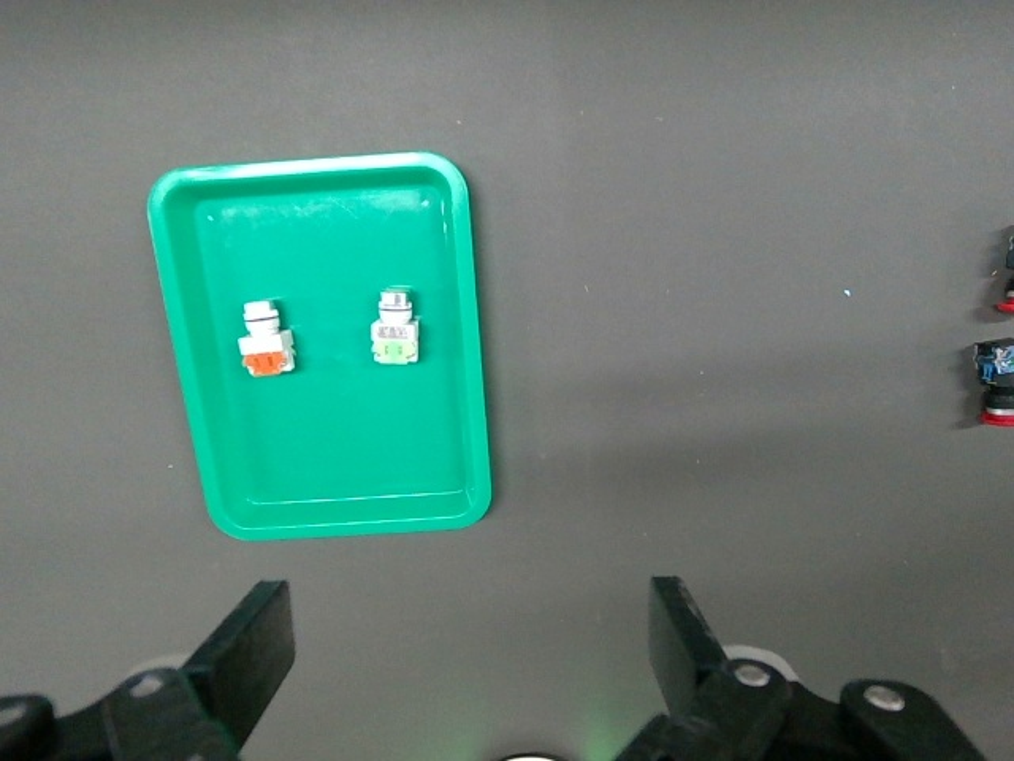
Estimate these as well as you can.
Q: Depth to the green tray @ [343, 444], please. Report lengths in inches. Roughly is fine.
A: 23
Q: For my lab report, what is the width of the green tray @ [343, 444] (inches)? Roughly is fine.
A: 10
